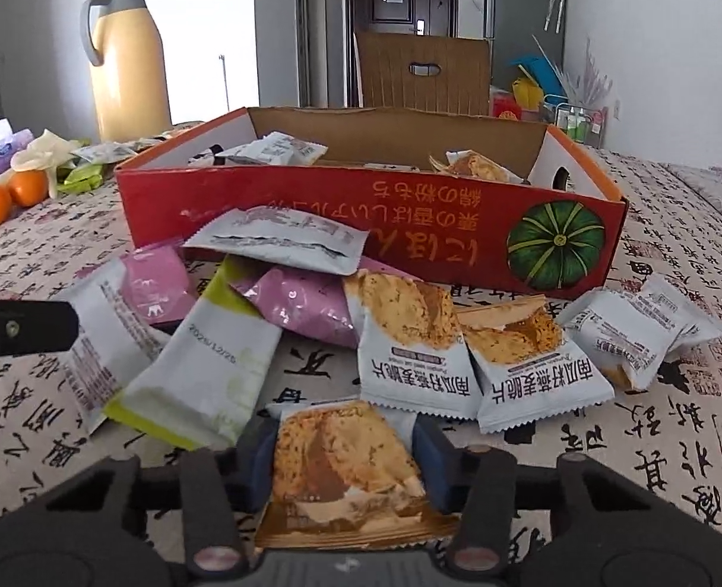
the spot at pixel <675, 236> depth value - 354mm
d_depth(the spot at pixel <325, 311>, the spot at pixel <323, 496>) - 93mm
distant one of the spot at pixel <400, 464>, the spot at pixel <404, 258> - the spot at pixel <404, 258>
